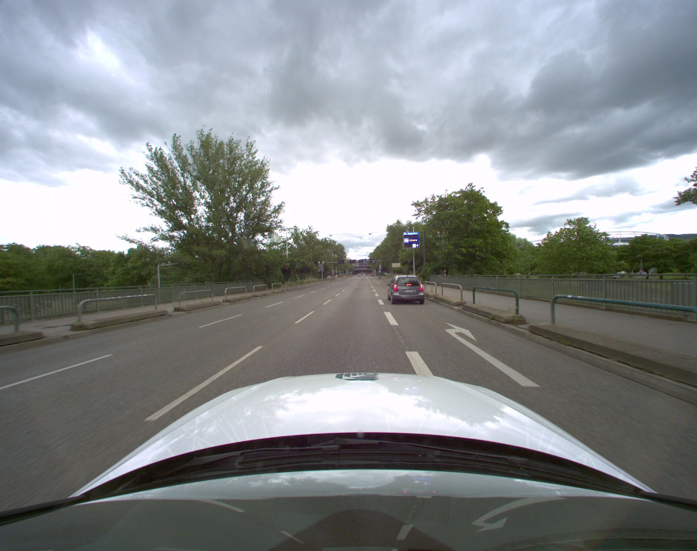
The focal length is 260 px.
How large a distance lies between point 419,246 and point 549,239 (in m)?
37.1

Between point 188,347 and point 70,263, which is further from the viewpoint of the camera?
point 70,263

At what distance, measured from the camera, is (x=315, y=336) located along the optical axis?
6.69 metres

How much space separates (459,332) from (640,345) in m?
3.33

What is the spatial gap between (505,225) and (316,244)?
51577 mm

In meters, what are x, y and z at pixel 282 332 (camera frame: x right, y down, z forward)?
(-1.93, 1.59, 7.12)

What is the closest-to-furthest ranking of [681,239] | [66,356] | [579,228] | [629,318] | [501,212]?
[66,356]
[629,318]
[501,212]
[579,228]
[681,239]

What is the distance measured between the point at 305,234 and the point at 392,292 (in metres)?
60.0

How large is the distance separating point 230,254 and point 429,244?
28.9 m

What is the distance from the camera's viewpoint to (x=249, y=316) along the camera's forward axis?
10837 mm

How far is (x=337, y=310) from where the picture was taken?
11.8 m

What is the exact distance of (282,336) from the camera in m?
6.73

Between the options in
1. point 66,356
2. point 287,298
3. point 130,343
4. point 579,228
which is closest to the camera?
point 66,356

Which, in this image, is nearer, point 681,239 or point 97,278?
point 97,278

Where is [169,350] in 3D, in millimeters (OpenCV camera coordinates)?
(-4087, 1674, 5784)

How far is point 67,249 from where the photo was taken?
4108cm

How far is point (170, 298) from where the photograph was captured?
17.9 meters

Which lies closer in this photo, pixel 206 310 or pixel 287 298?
pixel 206 310

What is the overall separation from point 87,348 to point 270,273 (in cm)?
2987

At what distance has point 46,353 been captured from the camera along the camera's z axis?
6041 millimetres

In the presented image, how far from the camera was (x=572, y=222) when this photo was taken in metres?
55.2

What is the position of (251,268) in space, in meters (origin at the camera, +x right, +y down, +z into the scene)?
(-12.04, -0.60, 30.78)

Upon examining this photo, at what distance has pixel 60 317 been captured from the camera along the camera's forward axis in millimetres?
11082
